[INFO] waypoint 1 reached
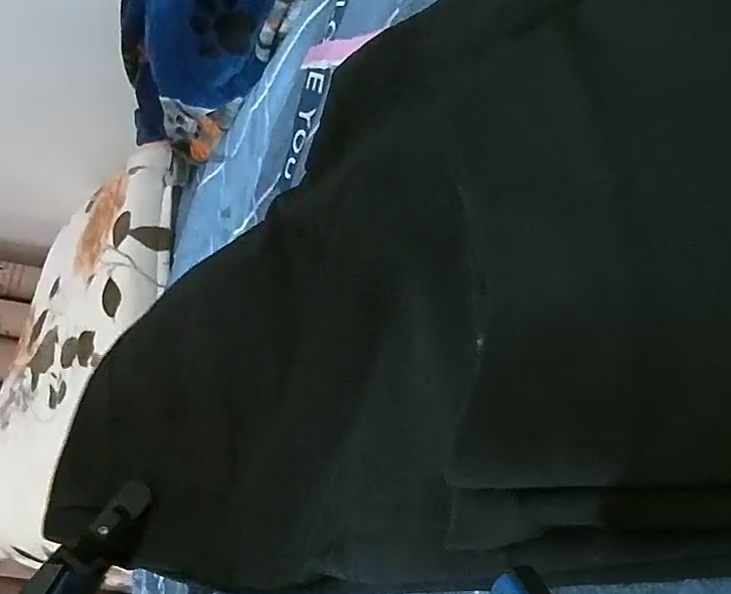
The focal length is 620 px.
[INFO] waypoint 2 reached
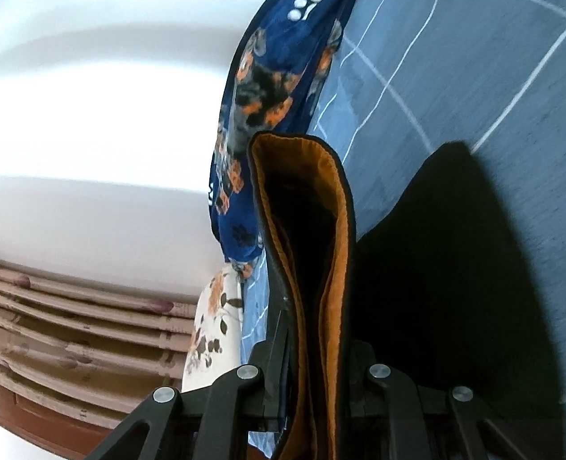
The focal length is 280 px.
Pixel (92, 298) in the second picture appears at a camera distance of 118 cm.
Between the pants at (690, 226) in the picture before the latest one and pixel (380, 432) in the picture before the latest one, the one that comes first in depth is the pants at (690, 226) in the picture before the latest one.
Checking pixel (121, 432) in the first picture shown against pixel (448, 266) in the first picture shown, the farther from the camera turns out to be pixel (121, 432) in the first picture shown.
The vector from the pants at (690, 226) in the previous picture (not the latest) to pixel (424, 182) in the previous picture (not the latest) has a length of 11 cm.
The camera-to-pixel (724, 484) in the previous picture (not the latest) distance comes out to 10 cm.
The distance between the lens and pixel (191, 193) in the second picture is 83 cm.
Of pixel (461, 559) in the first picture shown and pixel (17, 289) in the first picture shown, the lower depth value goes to pixel (461, 559) in the first picture shown.
